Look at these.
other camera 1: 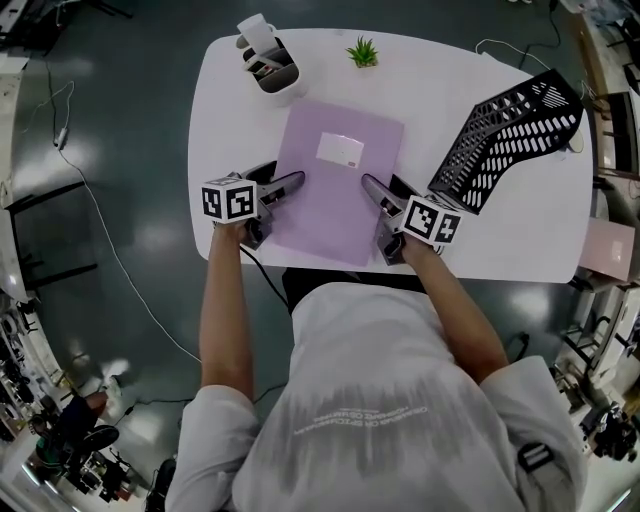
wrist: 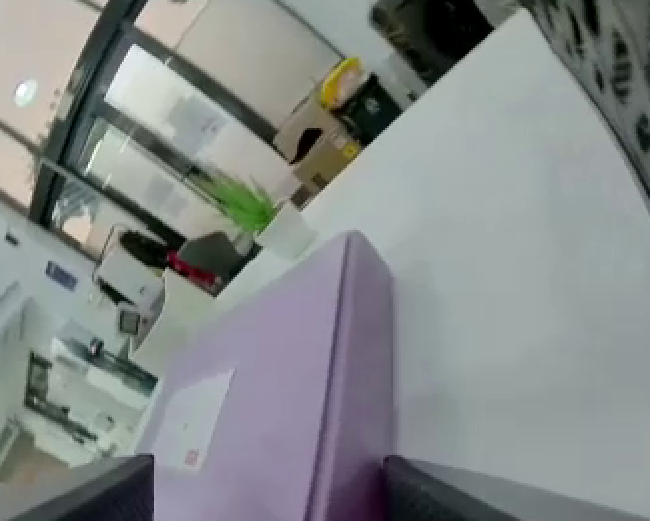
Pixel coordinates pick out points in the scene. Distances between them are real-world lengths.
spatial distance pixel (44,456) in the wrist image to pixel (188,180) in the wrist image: 7.7 m
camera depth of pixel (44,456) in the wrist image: 4.3 m
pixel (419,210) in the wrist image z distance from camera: 0.2 m
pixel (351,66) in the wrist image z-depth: 2.1 m
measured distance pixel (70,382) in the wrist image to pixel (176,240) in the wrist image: 2.9 m
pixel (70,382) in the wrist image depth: 3.3 m
